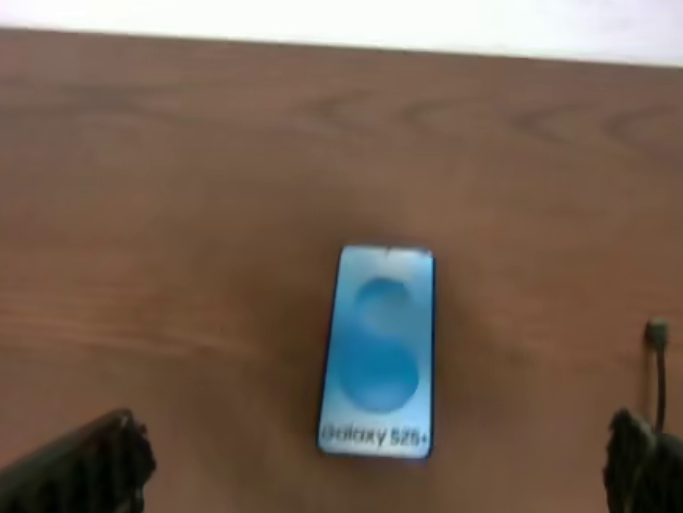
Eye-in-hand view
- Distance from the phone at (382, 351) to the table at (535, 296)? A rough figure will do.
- 5 in
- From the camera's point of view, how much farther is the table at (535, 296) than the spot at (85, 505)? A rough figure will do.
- 12 in
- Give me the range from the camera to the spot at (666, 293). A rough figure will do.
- 15 in
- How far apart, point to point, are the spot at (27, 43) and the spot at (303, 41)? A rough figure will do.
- 11 in
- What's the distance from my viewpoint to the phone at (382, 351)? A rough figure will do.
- 14 in
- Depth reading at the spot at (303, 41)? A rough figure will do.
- 22 in
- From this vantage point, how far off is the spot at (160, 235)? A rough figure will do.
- 16 in
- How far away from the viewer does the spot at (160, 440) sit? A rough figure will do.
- 13 in
